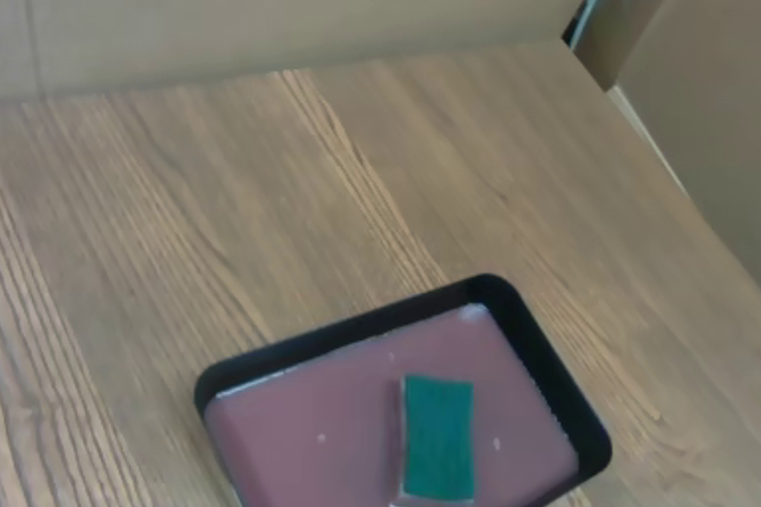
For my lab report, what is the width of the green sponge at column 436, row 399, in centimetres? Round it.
It measures about 5 centimetres.
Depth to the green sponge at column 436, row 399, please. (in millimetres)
That's 477 millimetres.
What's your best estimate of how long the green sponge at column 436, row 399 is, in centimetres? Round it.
Best guess, 9 centimetres.
